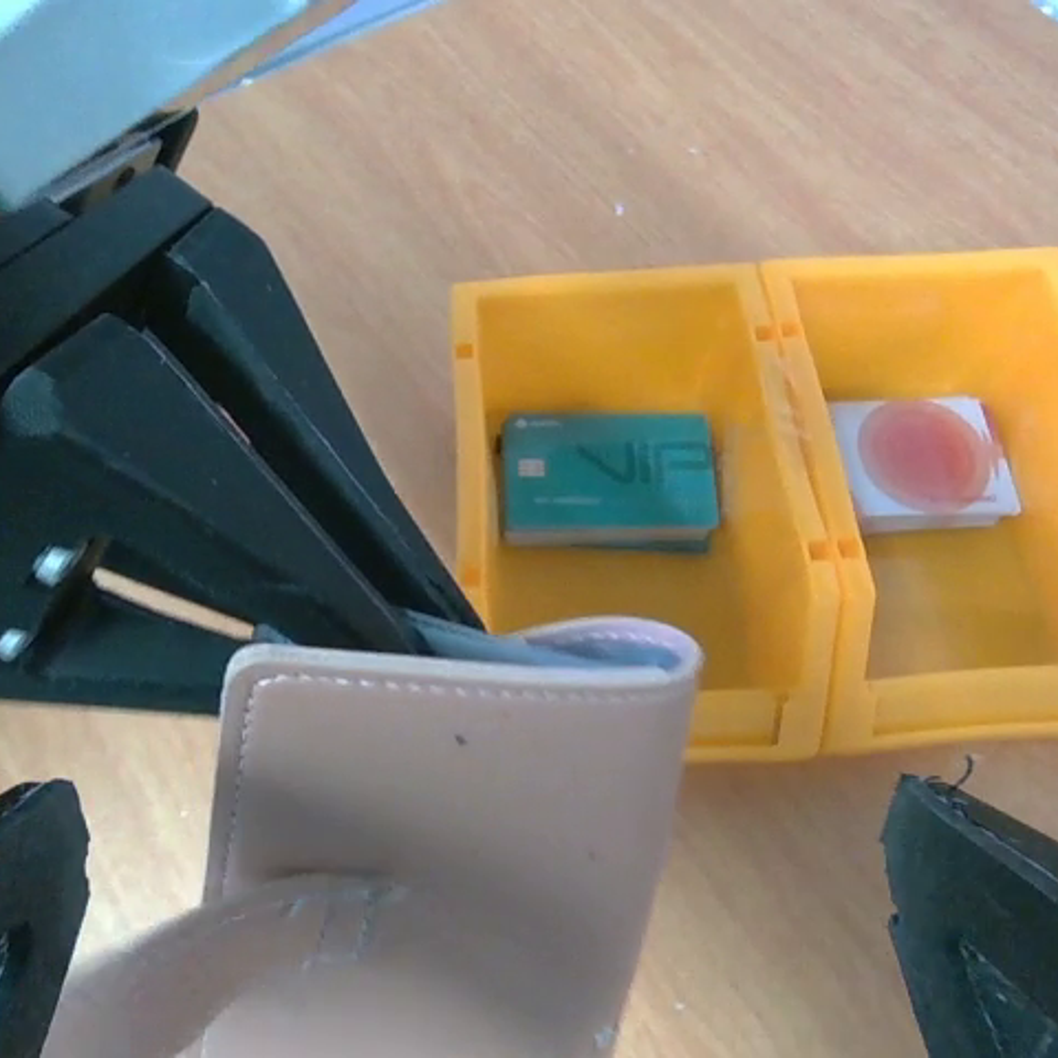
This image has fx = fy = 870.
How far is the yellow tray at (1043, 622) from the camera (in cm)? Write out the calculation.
Real size ≈ 18.2 cm
Opposite edges: (812, 262), (834, 751)
Size in pixels = √((834 − 812)² + (751 − 262)²) = 489 px
Depth = focal length × real size ÷ size in pixels = 870 × 18.2 ÷ 489 = 32.4 cm
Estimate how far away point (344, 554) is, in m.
0.12
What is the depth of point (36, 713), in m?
0.34
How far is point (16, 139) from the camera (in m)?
0.08
